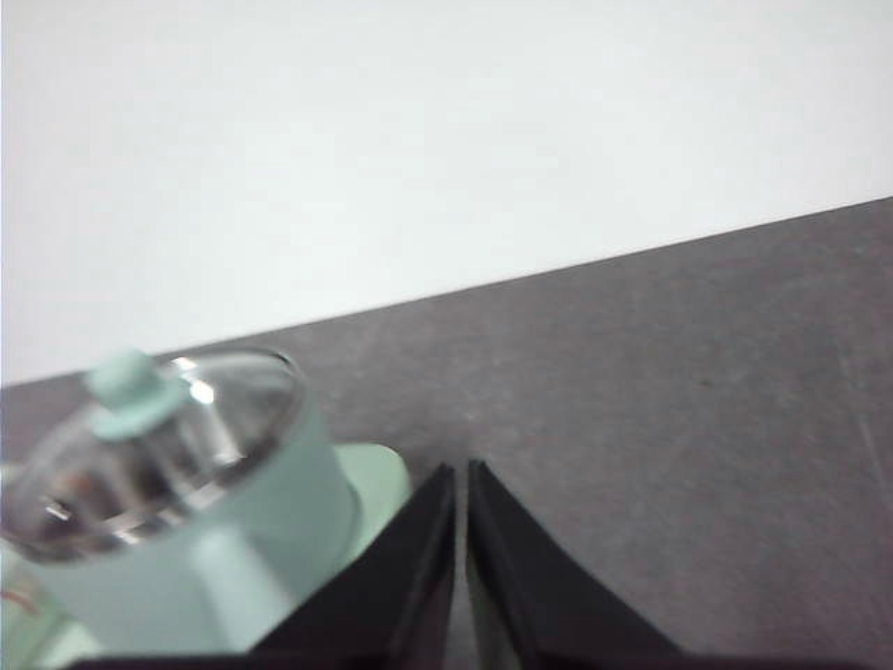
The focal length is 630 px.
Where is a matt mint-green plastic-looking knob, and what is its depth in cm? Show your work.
Position in the image: (137, 397)
Edge pixels: (108, 360), (153, 427)
Apparent span = √((153 - 108)² + (427 - 360)²) = 81 px
Actual span ≈ 4.2 cm
Depth = focal length × actual span / apparent span = 630 × 4.2 / 81 = 32.7 cm
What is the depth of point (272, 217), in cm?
79.1
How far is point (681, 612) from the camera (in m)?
0.319
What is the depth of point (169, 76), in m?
0.729
